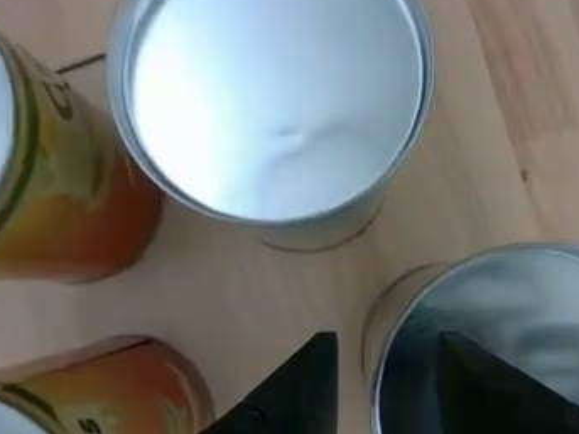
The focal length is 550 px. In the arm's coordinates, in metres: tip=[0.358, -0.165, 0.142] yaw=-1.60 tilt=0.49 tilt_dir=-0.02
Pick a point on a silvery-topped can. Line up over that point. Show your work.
Silvery-topped can: at (270, 54)
Going straight down, the gripper lands at: (381, 351)
Error right in the picture ≈ -0.024 m
Error up in the picture ≈ 0.062 m
Picture right, in the arm's axes = (cos(yaw), sin(yaw)) = (cos(-1.60), sin(-1.60)) = (-0.029, -1.000)
Picture up, in the arm's axes = (-sin(yaw), cos(yaw)) = (1.000, -0.029)
Move = error right × picture right + error up × picture up = -0.024 × (-0.029, -1.000) + 0.062 × (1.000, -0.029) = (0.063, 0.022) m
Goal = tip + move = (0.358, -0.165) + (0.063, 0.022) = (0.421, -0.143) m
Distance to move = √(0.063² + 0.022²) = 0.067 m
Lined up to begin with (within 0.02 m)? 0.067 ≥ 0.02, so no
